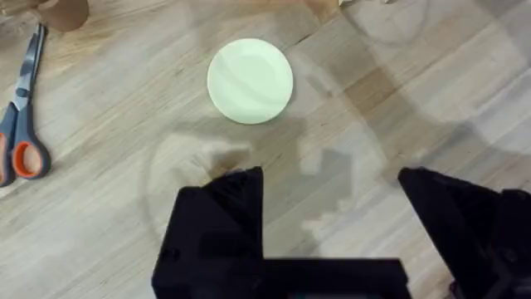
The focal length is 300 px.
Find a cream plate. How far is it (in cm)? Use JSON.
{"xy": [249, 80], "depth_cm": 40.9}
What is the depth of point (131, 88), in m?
0.40
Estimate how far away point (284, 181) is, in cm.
41.5
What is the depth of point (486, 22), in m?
0.45
